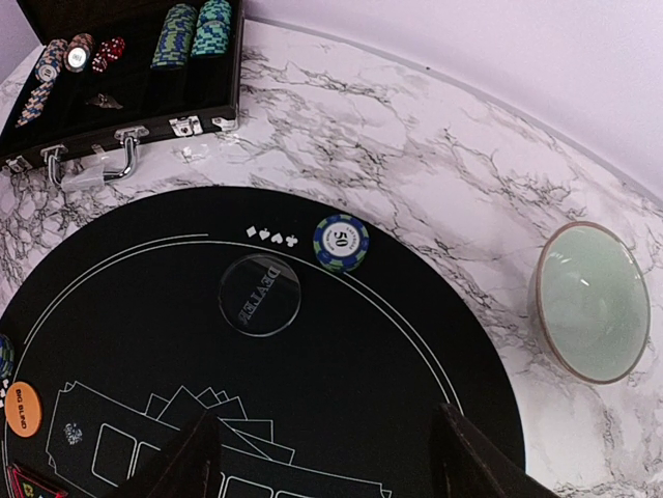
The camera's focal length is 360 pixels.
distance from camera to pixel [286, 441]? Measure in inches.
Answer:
approx. 8.7 in
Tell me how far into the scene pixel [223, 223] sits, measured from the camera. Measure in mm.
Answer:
approx. 280 mm
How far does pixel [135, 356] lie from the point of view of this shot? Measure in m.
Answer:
approx. 0.238 m
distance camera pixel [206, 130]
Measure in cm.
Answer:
approx. 31.1 cm
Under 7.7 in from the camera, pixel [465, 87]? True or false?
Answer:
false
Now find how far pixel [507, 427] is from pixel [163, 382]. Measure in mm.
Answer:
approx. 259 mm
